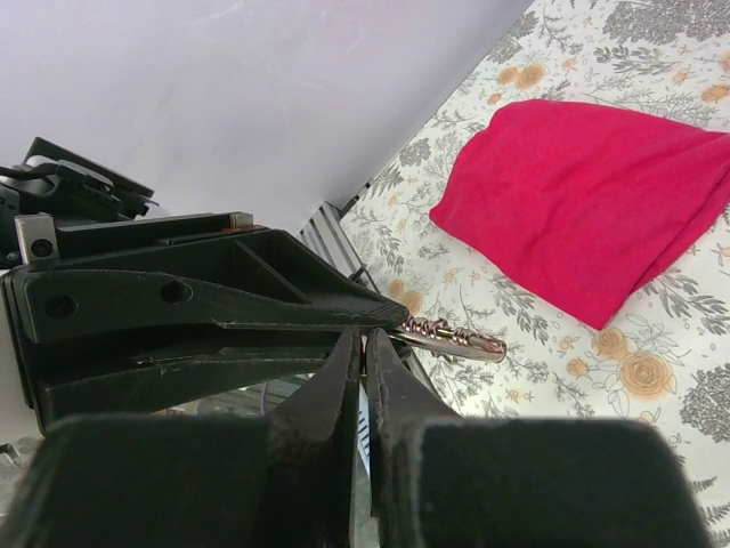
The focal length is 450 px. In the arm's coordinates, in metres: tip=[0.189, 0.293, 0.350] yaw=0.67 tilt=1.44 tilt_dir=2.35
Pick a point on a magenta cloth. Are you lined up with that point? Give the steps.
Magenta cloth: pixel (582, 196)
Where the gripper would land if lowered straight down: (644, 455)
Gap right in the image ~ 0.017 m, ignoring height (the point only appears left of the landing spot because of the viewpoint)
Gap up in the image ~ 0.258 m
Image right, in the arm's axes = (cos(yaw), sin(yaw)) = (cos(0.67), sin(0.67)) = (0.784, 0.621)
Image up, in the arm's axes = (-sin(yaw), cos(yaw)) = (-0.621, 0.784)
Move = gap right * image right + gap up * image up = 0.017 * (0.784, 0.621) + 0.258 * (-0.621, 0.784) = (-0.147, 0.213) m
Target = tip + move = (0.189, 0.293) + (-0.147, 0.213) = (0.042, 0.506) m
Length of the move = sqrt((-0.147)**2 + 0.213**2) = 0.259 m
Lined up (within 0.02 m)? 0.259 >= 0.02, so no
